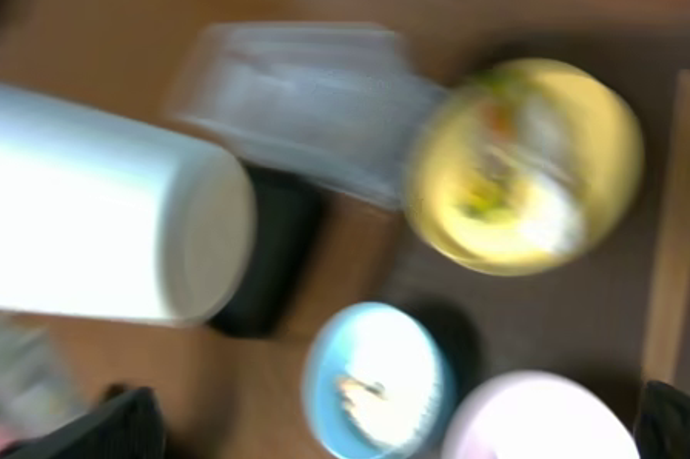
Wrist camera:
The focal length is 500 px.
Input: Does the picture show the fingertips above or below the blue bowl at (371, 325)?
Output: below
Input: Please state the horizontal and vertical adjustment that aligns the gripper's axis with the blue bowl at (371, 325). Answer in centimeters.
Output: 1.7 centimeters to the left / 16.5 centimeters down
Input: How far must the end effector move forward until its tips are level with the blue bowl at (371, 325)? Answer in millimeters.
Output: 284 millimeters
